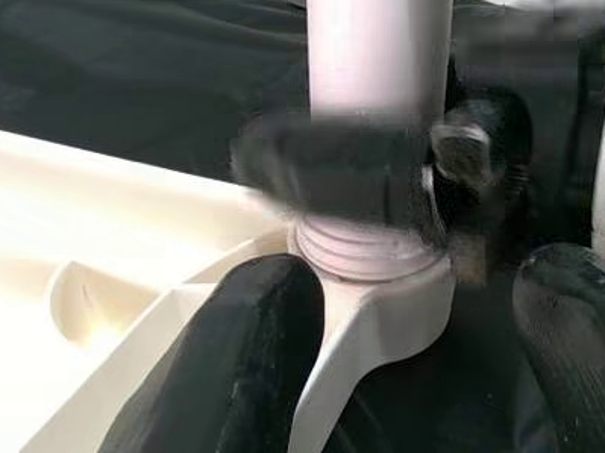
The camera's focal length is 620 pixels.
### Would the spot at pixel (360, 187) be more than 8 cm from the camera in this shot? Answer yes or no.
yes

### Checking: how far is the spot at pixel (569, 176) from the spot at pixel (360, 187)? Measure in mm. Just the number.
42

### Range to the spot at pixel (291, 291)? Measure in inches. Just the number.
3.4

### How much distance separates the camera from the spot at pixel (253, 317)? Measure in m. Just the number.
0.074

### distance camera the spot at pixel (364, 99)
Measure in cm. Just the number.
14.3

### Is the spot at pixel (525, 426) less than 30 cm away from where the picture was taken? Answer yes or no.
yes

